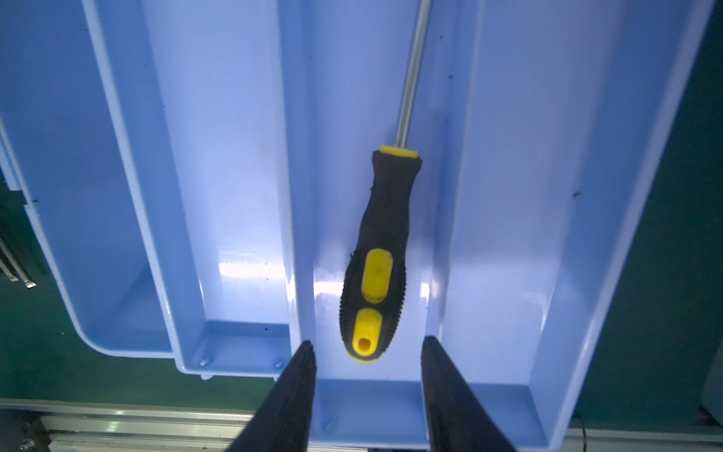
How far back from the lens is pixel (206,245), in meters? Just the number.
0.144

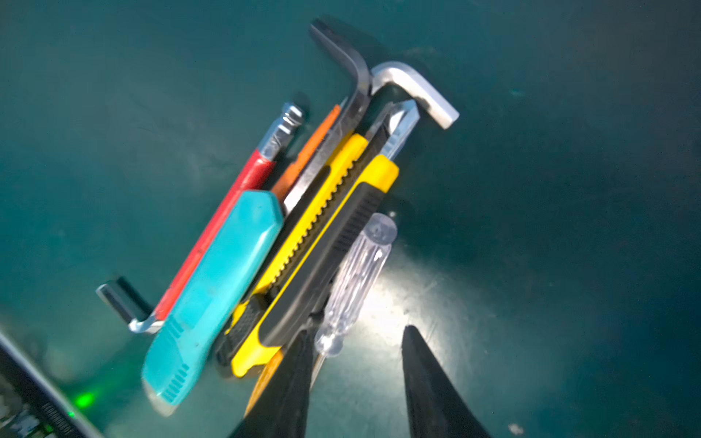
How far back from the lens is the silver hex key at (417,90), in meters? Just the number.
0.104

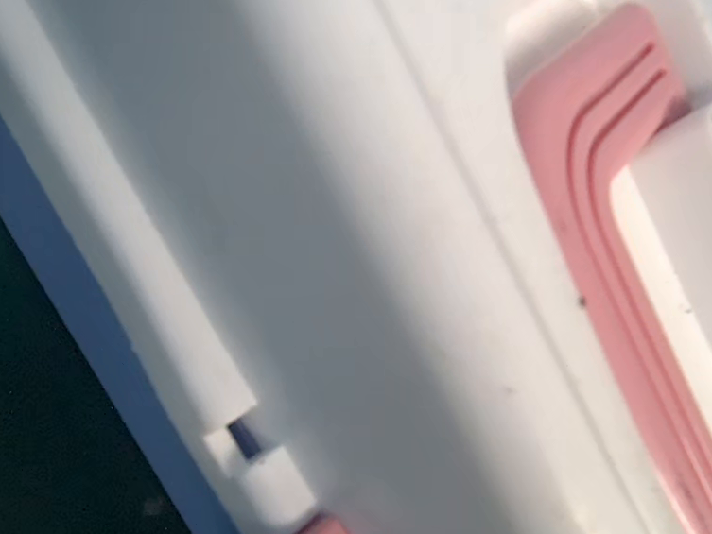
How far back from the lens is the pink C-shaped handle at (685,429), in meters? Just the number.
0.089

